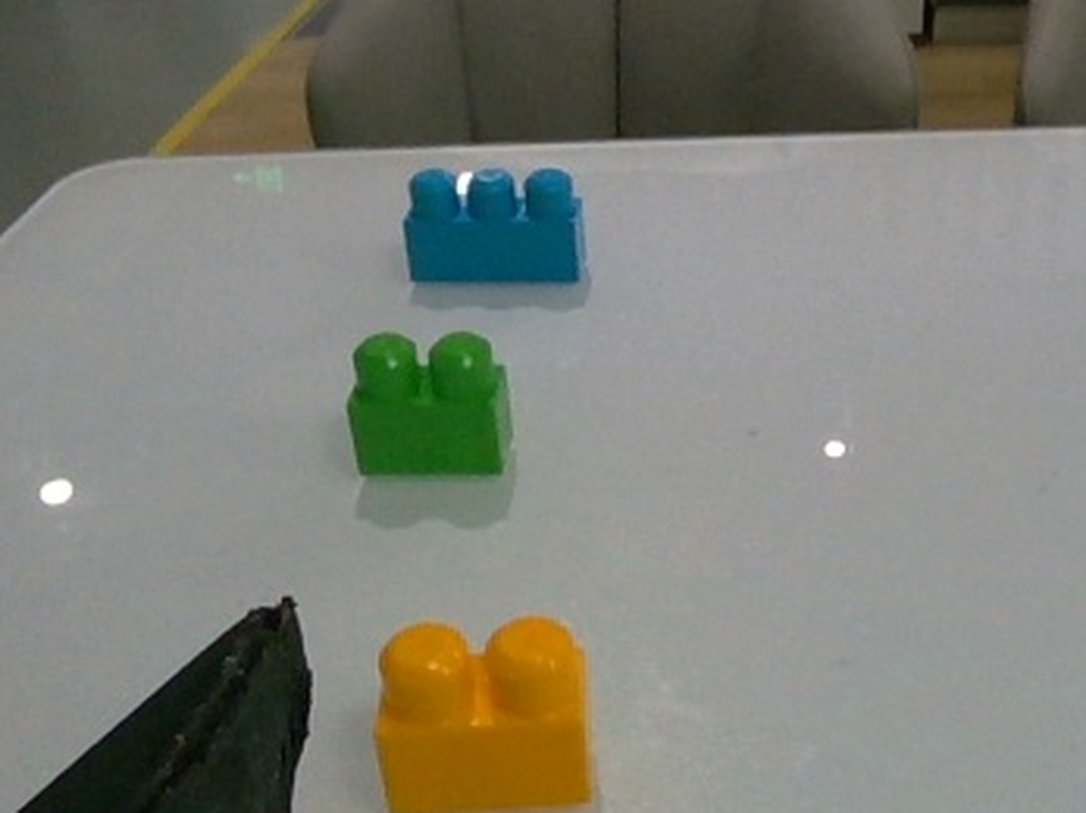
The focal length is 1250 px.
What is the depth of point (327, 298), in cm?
70.7
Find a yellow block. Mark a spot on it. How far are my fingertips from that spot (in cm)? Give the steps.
Where the fingertips would meet: at (775, 587), depth ≈ 10.2 cm
Yellow block: at (486, 711), depth ≈ 37.5 cm
Forward = object depth − fingertip depth = 37.5 − 10.2 = 27.3 cm
Right of the fingertips ≈ -6.3 cm
Down from the fingertips ≈ 9.5 cm
Straight-line distance = √(forward² + right² + down²) = √(27.3² + (-6.3)² + 9.5²) = 29.6 cm
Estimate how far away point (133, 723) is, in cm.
8.4
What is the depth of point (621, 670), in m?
0.445
